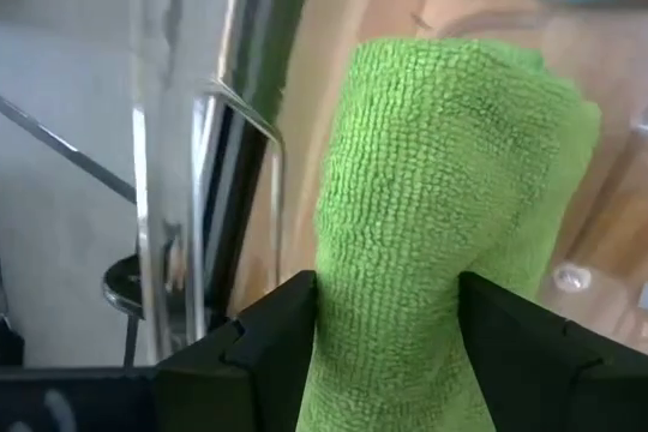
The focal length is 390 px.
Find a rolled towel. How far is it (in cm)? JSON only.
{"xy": [445, 205], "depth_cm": 9.0}
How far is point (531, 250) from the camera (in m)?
0.106
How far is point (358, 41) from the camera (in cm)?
15.8
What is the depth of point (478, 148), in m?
0.091
